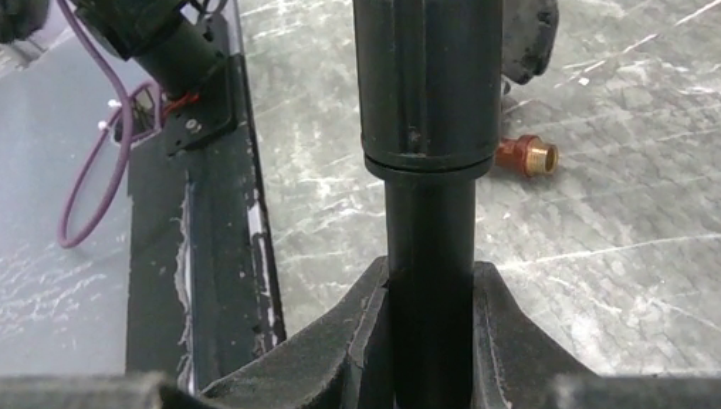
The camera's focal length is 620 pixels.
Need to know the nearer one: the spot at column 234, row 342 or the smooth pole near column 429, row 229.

It looks like the smooth pole near column 429, row 229 is nearer.

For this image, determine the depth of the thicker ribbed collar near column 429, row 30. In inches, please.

I'd say 3.6in.

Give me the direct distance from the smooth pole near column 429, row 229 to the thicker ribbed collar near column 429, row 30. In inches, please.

About 1.3in apart.

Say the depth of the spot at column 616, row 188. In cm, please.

35.7cm, roughly.

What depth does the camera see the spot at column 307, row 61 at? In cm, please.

Somewhere near 59.1cm.

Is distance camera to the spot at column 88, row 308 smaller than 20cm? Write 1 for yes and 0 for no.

0

